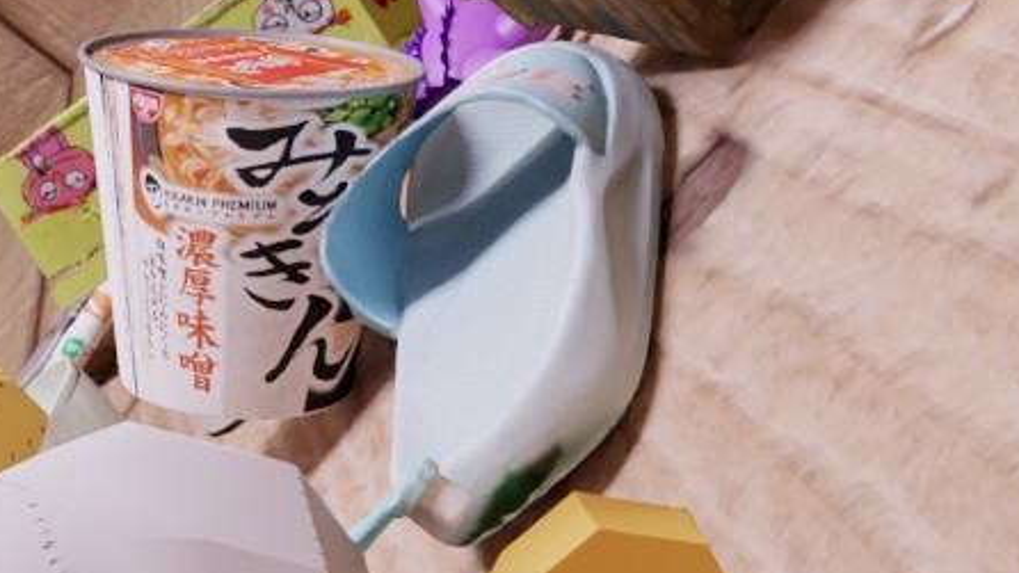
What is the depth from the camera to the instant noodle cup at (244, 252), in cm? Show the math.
Edges: (249, 29), (249, 422)
Physical span across the view: about 14.2 cm
Span in pixels = 422 - 29 = 393 px
Focal length: about 2100 px
Depth = focal length * physical span / span in pixels = 2100 * 14.2 / 393 = 75.9 cm
